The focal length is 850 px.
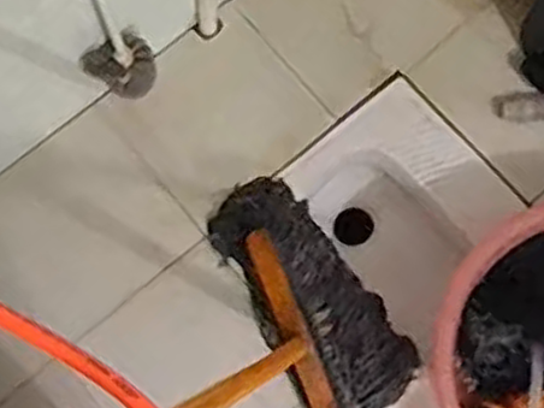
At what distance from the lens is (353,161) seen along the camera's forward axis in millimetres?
1553

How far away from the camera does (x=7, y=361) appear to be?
1.398 metres

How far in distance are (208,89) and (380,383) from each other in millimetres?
578

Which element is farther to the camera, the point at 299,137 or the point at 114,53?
the point at 299,137

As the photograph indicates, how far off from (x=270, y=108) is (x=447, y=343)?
0.494 m

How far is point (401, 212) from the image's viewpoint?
5.245 feet

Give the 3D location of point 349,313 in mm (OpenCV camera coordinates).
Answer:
(125, 178, 1412)

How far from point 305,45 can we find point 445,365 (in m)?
0.598

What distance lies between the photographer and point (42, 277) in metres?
1.438

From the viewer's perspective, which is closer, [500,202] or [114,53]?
[114,53]

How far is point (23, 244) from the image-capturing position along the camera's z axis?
4.752 feet

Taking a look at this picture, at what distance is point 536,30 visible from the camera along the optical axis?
4.876ft

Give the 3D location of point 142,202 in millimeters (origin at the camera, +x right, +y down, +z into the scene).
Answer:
(-228, -3, 1472)

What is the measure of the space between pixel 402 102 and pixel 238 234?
380mm

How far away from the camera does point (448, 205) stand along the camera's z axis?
5.122 feet

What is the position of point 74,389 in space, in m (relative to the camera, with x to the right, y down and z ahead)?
(-0.331, 0.307, 1.407)

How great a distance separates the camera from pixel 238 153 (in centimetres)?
147.7

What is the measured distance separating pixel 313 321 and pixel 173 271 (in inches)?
9.98

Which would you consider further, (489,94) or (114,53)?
(489,94)

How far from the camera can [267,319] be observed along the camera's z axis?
1.407 metres

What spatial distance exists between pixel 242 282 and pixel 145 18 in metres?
0.466
